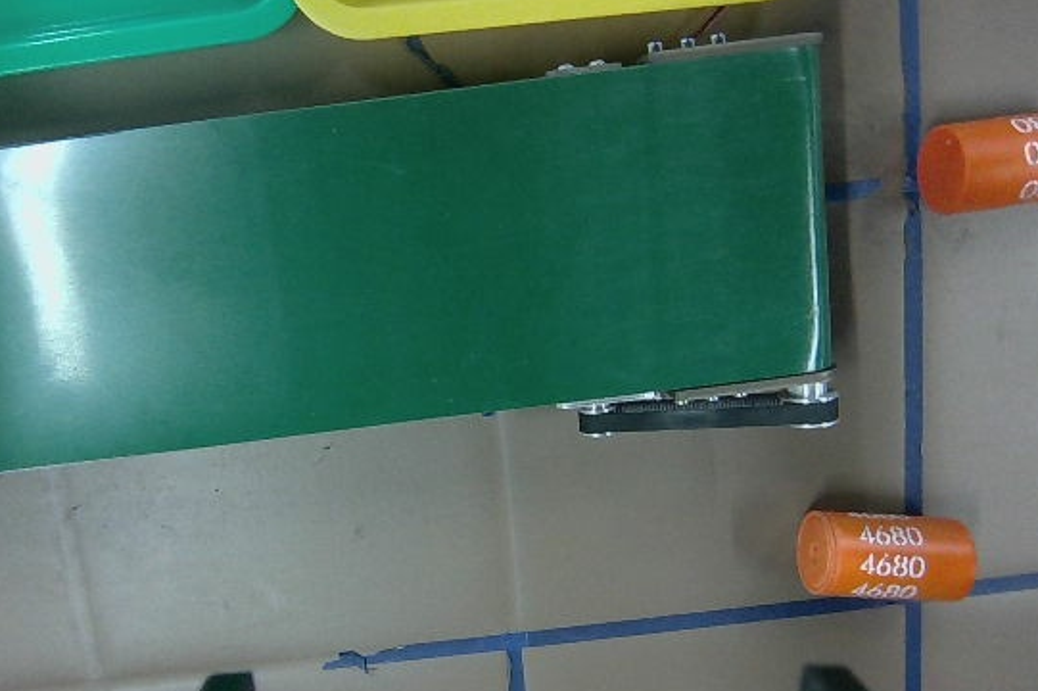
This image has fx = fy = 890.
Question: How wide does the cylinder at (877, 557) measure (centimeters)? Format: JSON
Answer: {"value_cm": 4.6}

